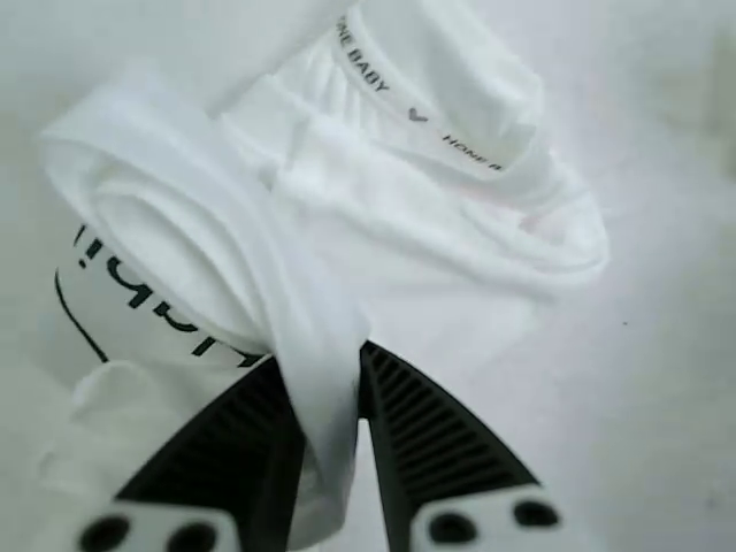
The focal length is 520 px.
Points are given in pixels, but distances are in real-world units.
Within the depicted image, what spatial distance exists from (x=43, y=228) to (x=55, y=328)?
4.0 centimetres

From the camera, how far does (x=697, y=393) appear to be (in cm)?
20.0

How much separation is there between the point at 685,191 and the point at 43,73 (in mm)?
215

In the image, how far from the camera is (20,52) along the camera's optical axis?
167mm

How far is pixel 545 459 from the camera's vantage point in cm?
21.3

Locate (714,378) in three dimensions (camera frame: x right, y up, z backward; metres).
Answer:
(0.131, -0.039, -0.197)

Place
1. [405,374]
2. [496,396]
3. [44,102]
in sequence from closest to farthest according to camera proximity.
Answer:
1. [405,374]
2. [44,102]
3. [496,396]

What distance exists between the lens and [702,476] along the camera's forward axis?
213mm

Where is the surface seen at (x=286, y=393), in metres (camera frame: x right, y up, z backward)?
(-0.020, -0.030, -0.131)

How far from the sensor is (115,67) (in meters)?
0.168

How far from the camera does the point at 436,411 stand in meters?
0.122

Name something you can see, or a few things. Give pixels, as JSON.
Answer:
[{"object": "white shirt", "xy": [380, 217]}]

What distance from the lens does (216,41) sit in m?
0.163

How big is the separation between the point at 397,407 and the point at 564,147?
0.343 ft

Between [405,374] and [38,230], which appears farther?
[38,230]

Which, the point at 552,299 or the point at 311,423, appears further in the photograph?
the point at 552,299

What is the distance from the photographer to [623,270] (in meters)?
0.184
